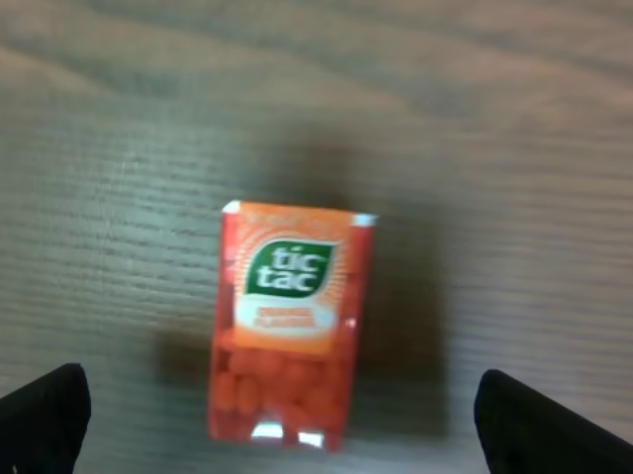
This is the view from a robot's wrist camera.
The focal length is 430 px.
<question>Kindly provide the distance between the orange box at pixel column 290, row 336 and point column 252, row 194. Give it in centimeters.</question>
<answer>4.1 cm</answer>
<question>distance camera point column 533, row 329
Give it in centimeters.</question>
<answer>12.7 cm</answer>
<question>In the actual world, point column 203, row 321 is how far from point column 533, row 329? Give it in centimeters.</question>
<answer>9.3 cm</answer>
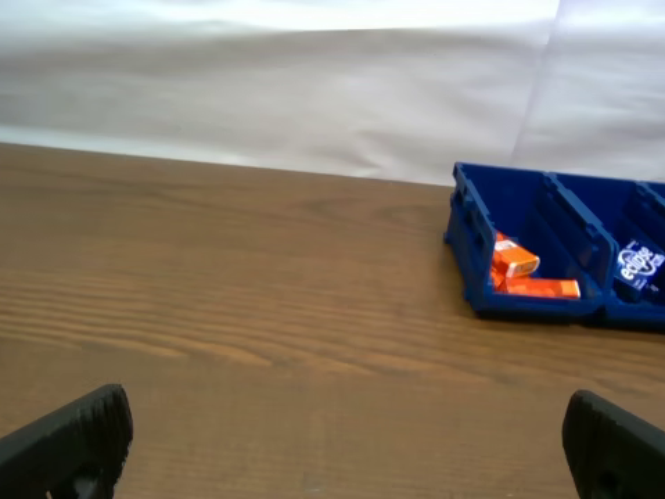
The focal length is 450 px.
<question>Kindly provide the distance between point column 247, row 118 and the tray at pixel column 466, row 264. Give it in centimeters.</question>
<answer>33.9 cm</answer>
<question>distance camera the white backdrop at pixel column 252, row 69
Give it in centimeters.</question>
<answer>54.6 cm</answer>
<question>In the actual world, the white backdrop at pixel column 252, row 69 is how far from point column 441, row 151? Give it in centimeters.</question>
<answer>25.7 cm</answer>
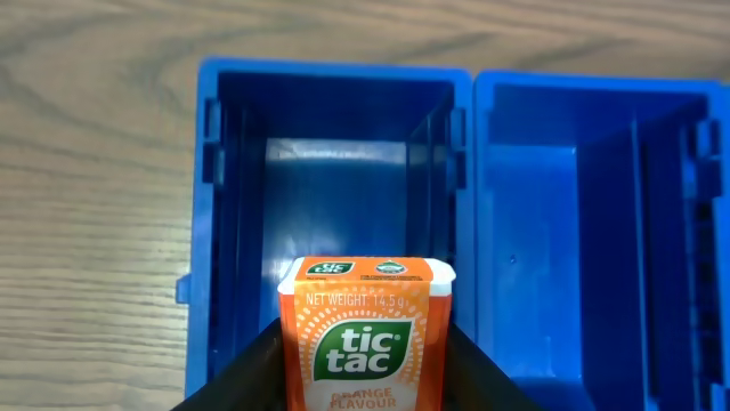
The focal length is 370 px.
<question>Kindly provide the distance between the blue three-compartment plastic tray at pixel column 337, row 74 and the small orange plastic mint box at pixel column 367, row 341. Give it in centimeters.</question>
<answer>9.5 cm</answer>
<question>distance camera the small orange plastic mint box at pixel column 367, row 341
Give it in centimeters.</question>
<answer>7.6 cm</answer>
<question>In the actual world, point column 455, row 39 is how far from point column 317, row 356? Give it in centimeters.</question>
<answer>20.7 cm</answer>
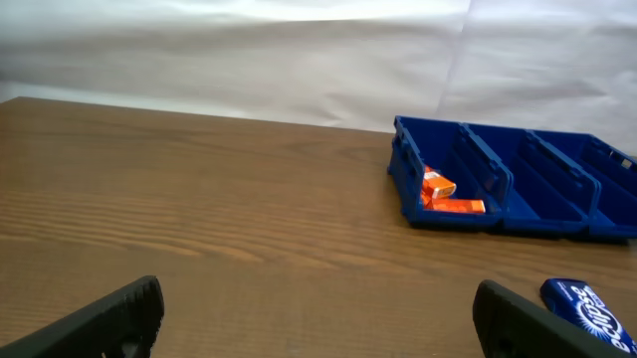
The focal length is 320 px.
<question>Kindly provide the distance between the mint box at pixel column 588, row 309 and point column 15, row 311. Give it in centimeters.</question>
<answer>47.0 cm</answer>
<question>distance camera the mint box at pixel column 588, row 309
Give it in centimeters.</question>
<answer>27.1 cm</answer>
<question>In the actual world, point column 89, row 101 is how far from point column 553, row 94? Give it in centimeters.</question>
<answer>85.0 cm</answer>
